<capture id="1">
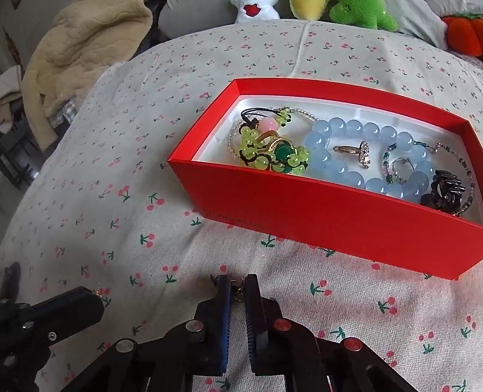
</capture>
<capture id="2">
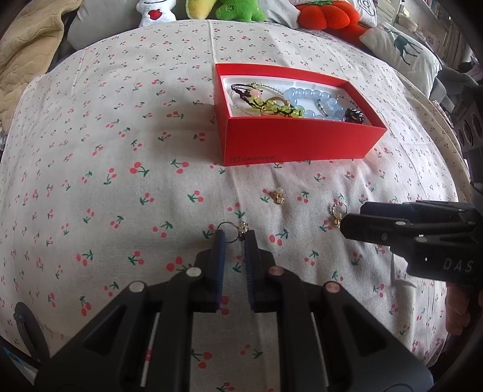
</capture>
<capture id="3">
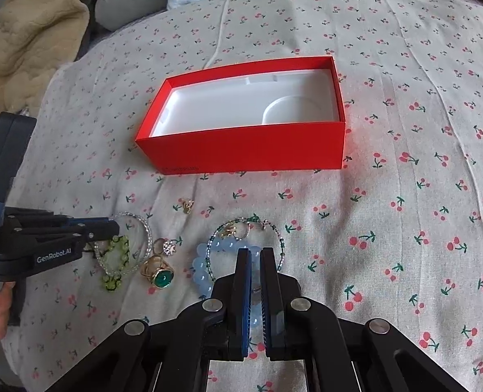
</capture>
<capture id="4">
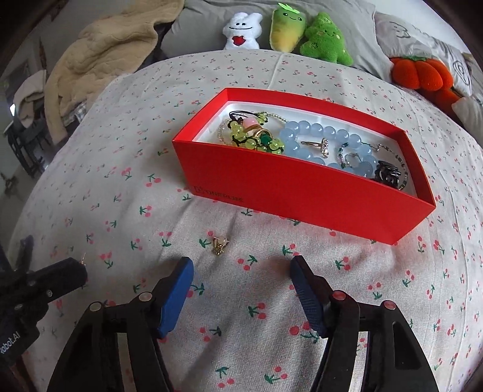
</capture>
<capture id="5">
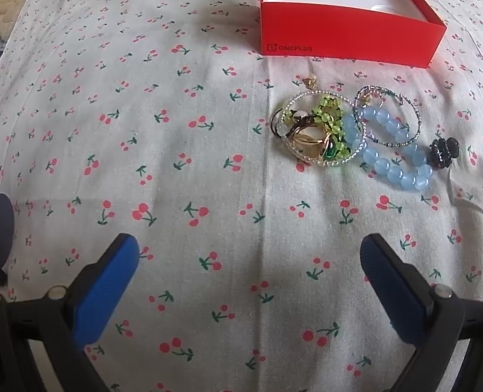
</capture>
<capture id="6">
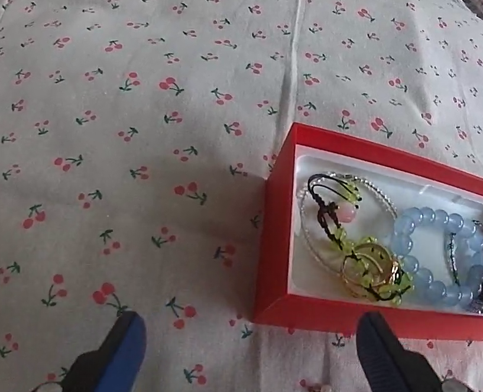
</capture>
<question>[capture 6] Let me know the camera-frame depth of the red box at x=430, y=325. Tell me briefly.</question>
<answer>0.163 metres, roughly.</answer>
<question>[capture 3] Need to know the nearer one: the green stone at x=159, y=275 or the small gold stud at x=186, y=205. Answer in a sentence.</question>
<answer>I'd say the green stone.</answer>
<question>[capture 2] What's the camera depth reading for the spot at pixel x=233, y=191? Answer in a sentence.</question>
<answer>The spot at pixel x=233, y=191 sits about 0.150 metres away.</answer>
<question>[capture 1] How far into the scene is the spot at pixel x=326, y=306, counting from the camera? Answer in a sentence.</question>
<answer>Its depth is about 0.100 metres.</answer>
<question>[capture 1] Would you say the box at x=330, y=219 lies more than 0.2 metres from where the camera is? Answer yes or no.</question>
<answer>No.</answer>
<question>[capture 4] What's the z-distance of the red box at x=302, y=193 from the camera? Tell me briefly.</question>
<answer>0.107 metres or so.</answer>
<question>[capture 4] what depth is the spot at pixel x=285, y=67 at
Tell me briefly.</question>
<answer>Depth: 0.270 metres.</answer>
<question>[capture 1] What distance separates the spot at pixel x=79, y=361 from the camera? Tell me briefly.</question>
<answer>About 0.094 metres.</answer>
